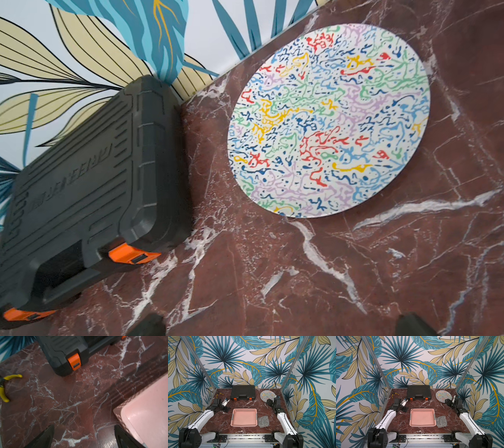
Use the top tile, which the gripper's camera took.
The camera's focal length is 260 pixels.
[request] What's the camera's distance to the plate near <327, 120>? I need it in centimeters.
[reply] Estimated at 32.6 cm.
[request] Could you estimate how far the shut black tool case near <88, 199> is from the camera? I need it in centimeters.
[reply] 36.7 cm or so.
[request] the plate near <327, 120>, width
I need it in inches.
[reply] Probably around 9.9 in.
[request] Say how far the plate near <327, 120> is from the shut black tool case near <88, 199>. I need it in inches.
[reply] It comes to 13.7 in.
